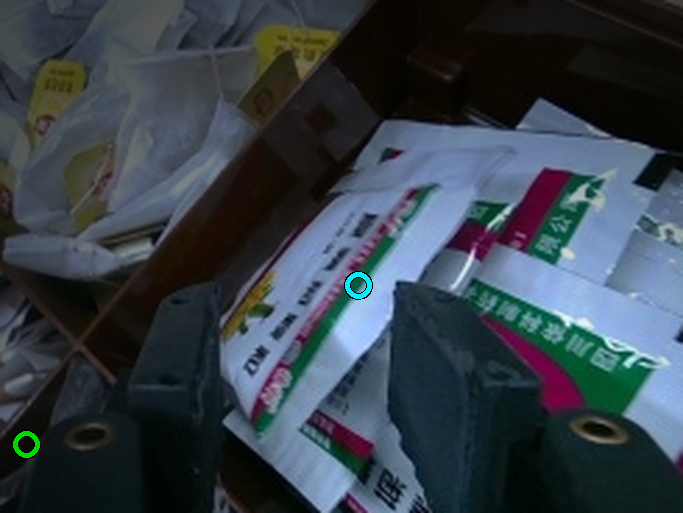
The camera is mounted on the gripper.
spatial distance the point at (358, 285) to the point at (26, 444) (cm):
8.4
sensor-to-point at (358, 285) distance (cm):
13.8
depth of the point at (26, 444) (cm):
12.8
